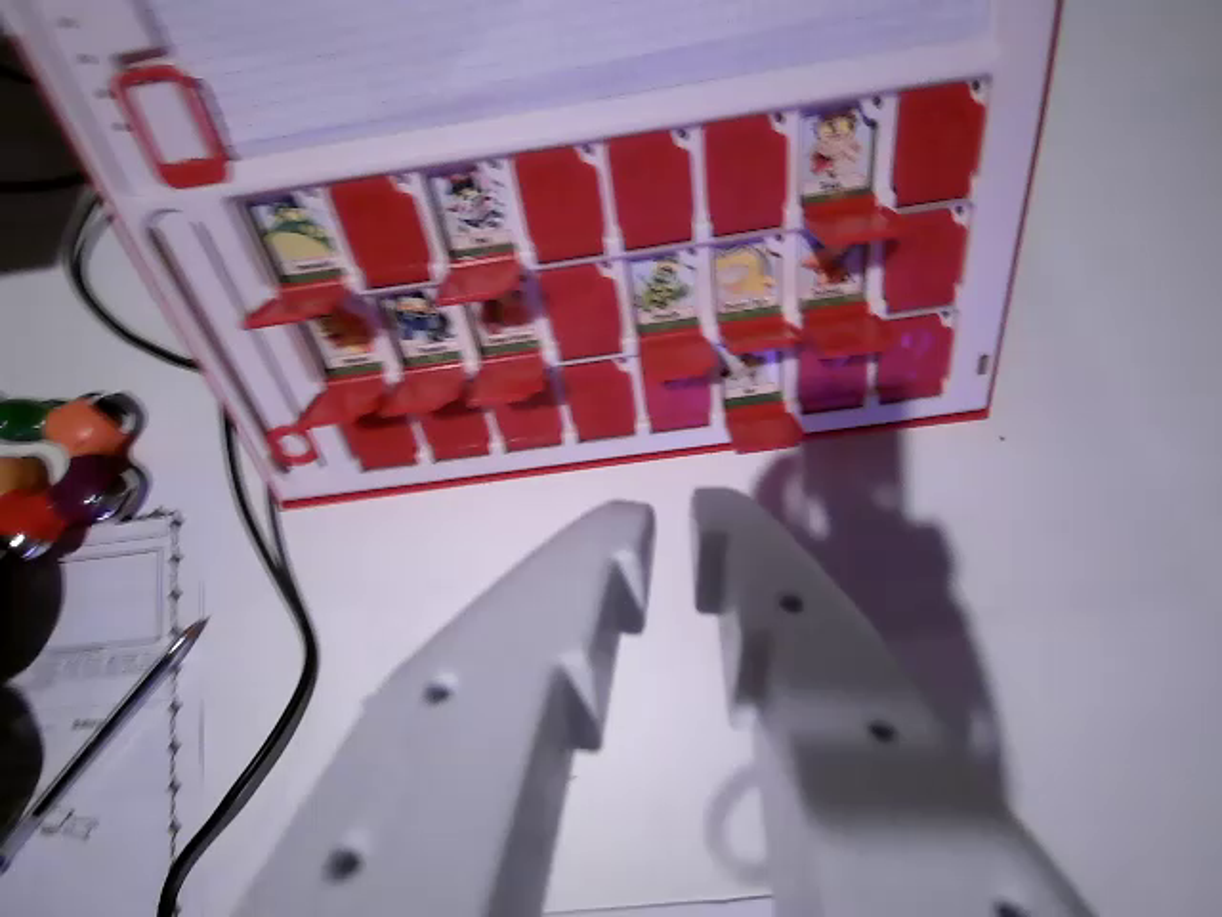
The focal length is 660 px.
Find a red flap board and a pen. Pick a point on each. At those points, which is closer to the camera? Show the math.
Red flap board: at (558, 182), depth: about 22.1 cm
Pen: at (180, 648), depth: about 29.0 cm
Comparison: 22.1 < 29.0
Closer to the camera: red flap board
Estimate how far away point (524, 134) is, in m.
0.213
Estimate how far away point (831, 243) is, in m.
0.223
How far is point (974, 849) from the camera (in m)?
0.060
